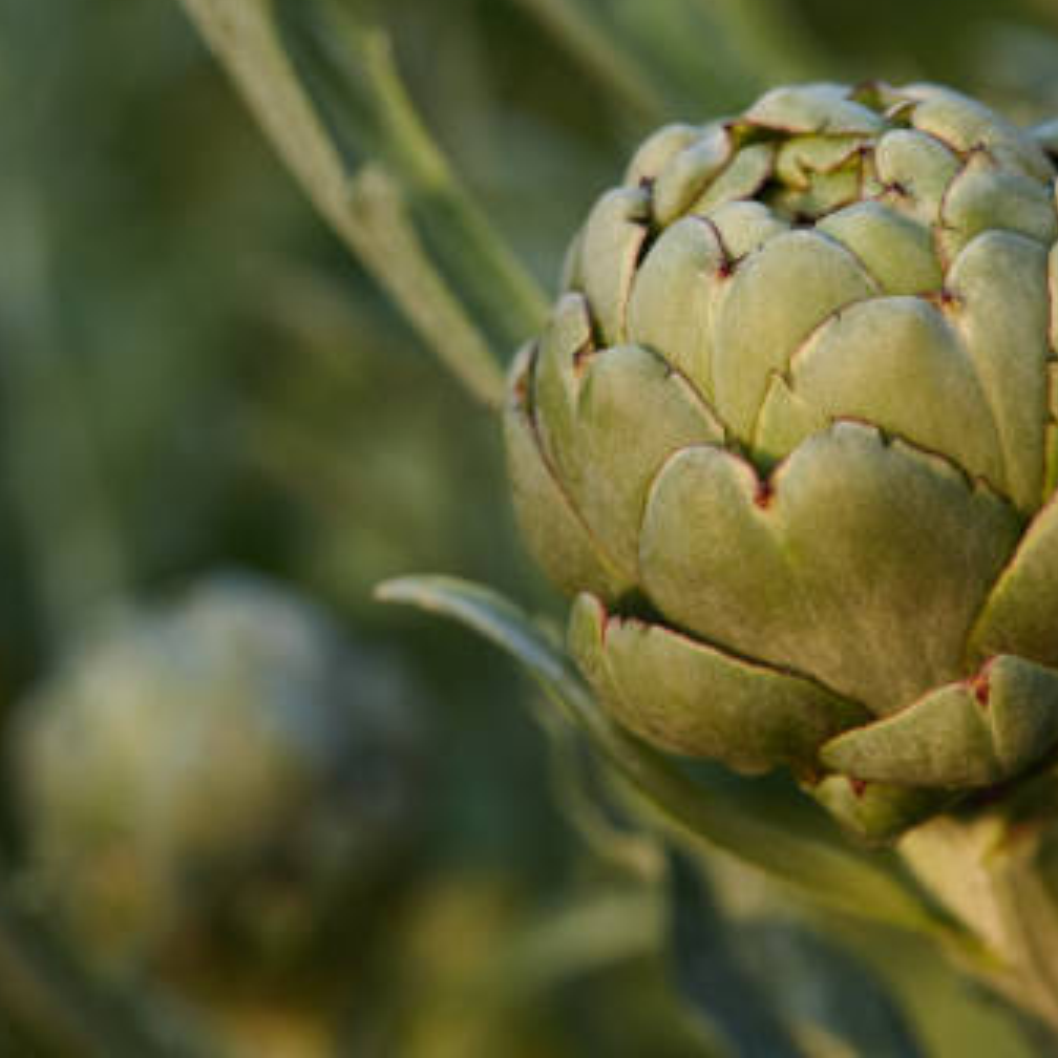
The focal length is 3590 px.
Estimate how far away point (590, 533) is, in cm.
41.9
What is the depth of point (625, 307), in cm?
41.7
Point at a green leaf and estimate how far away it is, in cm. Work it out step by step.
Position in the image: (675, 791)
Edge pixels: (398, 577), (971, 949)
Size in the image = √((971 - 398)² + (949 - 577)²) = 683 px
True size ≈ 8.3 cm
Depth = focal length × true size / size in the image = 3590 × 8.3 / 683 = 43.6 cm
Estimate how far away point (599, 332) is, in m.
0.42
